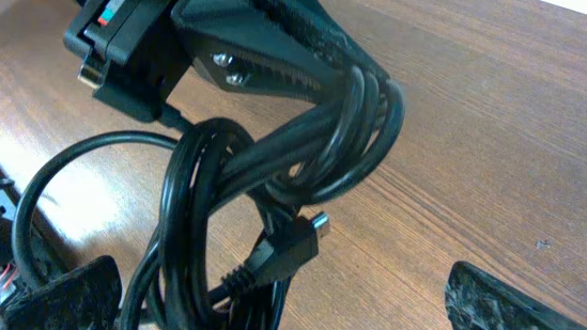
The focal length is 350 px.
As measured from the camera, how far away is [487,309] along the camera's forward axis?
7.8cm

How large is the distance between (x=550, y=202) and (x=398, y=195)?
0.548 feet

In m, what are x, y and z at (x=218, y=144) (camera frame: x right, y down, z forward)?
(-0.025, -0.007, 0.114)

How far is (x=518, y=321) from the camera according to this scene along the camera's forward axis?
2.69 inches

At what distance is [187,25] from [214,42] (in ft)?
0.036

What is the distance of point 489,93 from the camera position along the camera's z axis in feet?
1.565

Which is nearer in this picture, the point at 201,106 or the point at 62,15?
the point at 201,106

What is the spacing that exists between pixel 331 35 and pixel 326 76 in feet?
0.049

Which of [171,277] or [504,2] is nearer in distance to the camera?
[171,277]

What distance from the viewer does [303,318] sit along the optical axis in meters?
0.380

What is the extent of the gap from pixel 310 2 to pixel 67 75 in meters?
0.654

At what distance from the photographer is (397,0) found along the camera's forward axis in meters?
0.584

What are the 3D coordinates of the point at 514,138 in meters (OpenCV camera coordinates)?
(0.280, -0.034, 0.442)

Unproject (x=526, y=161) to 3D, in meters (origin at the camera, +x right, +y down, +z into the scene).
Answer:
(0.283, -0.004, 0.426)

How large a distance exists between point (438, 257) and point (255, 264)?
0.317 meters

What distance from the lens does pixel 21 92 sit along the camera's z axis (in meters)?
0.612

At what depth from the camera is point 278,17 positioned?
0.129 m

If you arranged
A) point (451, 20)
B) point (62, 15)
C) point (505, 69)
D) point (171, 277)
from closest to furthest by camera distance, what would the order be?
point (171, 277)
point (505, 69)
point (451, 20)
point (62, 15)

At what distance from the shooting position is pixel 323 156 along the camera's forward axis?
115mm

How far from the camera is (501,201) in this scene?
0.409 metres

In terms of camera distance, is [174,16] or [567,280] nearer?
[174,16]

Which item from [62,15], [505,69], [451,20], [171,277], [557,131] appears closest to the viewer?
[171,277]

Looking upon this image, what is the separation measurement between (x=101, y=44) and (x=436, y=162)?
1.348 feet
